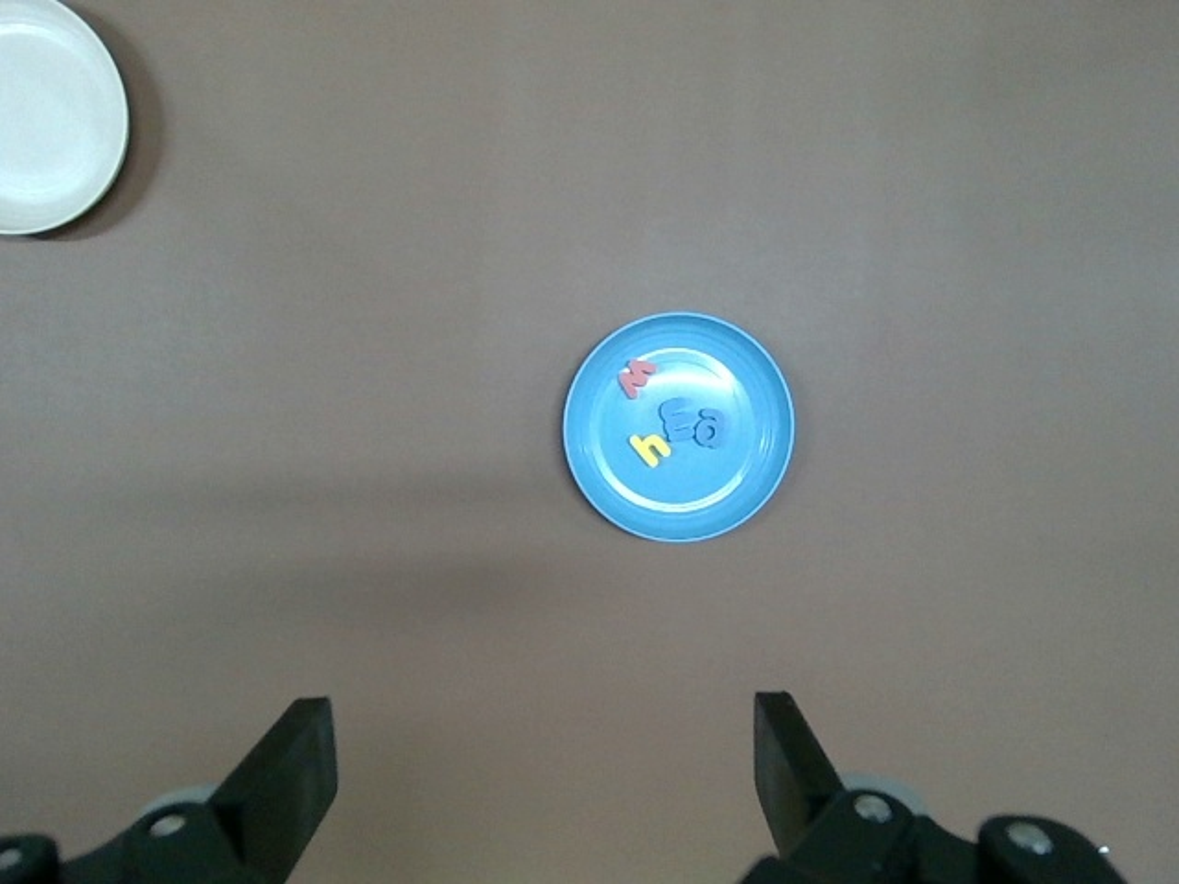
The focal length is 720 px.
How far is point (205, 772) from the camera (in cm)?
65.4
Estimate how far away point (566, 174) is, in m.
0.614
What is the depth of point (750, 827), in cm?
66.2
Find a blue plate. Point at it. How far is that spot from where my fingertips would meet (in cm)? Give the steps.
Where the fingertips would meet: at (546, 704), depth ~ 16.4 cm
Blue plate: at (710, 488), depth ~ 63.1 cm
Ahead = object depth - fingertip depth = 63.1 - 16.4 = 46.7 cm
Right of the fingertips ~ 11.4 cm
Down from the fingertips ~ -2.1 cm
Total distance = sqrt(ahead**2 + right**2 + down**2) = sqrt(46.7**2 + 11.4**2 + (-2.1)**2) = 48.1 cm
